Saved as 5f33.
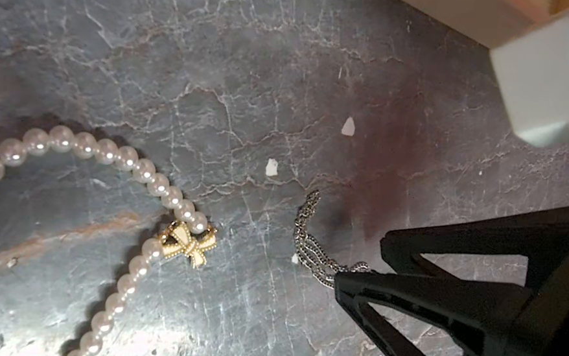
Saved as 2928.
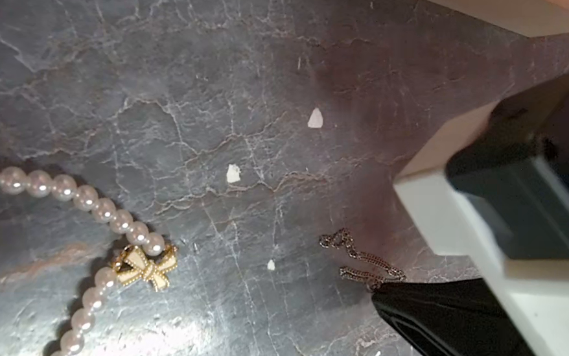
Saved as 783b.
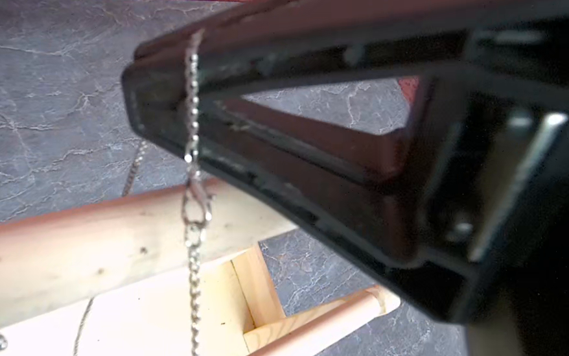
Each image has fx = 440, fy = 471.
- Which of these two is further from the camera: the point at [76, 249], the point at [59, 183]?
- The point at [59, 183].
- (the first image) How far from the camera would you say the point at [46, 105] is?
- 124 millimetres.
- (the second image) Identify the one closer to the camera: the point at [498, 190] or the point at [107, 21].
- The point at [498, 190].
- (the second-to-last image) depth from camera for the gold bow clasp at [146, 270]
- 145 millimetres.
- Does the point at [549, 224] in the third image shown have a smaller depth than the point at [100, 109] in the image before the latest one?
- Yes.
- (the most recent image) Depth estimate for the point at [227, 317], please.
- 368 millimetres.
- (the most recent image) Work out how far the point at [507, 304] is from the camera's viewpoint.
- 81 millimetres.
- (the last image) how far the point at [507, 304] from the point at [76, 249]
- 76 millimetres.
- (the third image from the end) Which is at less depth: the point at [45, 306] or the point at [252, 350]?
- The point at [45, 306].
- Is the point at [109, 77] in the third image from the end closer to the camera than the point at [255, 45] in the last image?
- No.
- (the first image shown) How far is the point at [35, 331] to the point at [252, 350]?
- 97 millimetres.
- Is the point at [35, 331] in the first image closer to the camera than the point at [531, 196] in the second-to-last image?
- No.
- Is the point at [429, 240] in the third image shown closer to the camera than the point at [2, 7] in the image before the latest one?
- Yes.
